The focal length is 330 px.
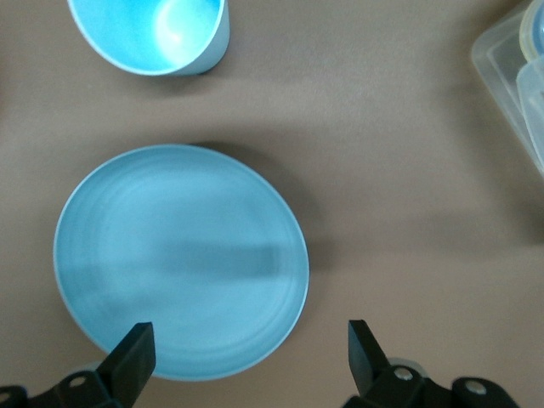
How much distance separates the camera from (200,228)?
273 mm

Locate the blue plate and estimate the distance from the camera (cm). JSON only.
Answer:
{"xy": [181, 260], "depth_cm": 28.1}

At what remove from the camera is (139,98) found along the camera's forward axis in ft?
0.820

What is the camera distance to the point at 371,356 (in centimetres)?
11.6

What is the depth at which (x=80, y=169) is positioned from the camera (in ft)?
0.867

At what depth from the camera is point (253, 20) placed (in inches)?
9.23

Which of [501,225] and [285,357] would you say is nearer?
[501,225]

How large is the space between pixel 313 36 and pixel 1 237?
304 millimetres

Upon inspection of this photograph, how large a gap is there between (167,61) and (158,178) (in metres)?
0.088

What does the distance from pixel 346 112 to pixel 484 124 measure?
4.14 inches

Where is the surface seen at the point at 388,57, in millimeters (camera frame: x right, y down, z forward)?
(83, -108, 237)

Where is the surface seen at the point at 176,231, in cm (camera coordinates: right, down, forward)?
(-8.2, 2.2, 27.4)

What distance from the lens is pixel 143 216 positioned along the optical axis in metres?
0.271

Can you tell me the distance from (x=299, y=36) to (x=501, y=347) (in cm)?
31.5

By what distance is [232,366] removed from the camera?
0.281 m

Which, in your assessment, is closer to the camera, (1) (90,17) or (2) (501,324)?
(1) (90,17)

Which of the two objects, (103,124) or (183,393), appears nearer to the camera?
(103,124)

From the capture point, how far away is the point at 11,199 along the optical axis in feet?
0.889
